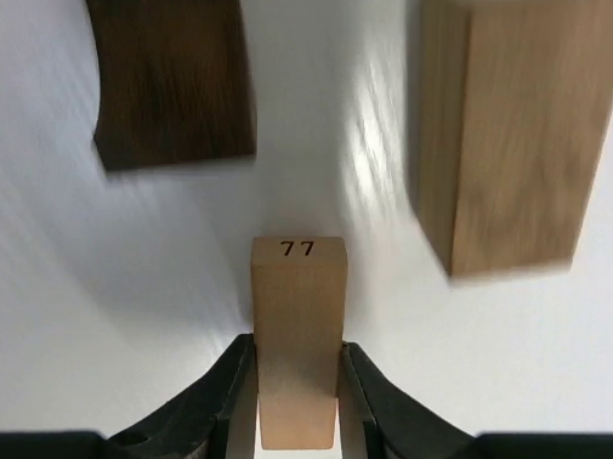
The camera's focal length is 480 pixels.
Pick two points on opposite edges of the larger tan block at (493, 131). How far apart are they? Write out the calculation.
Real size: about 4.1 cm
Edges: (417, 130), (605, 133)
Size in the image = sqrt((605 - 417)^2 + (133 - 130)^2) = 188 px
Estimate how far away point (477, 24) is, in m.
0.082
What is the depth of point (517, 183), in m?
0.100
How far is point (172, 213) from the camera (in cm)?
13.1
